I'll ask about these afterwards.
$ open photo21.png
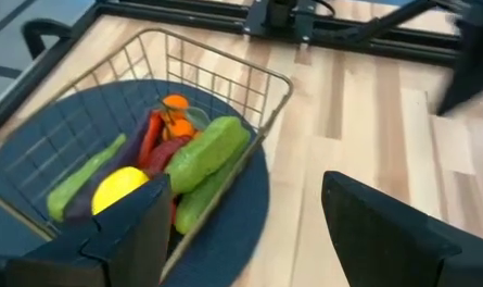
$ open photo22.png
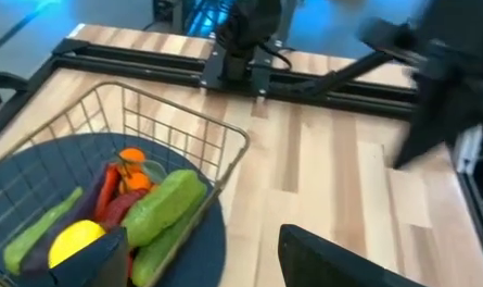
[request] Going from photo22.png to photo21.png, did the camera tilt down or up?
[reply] down
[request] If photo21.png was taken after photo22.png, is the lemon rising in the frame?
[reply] yes
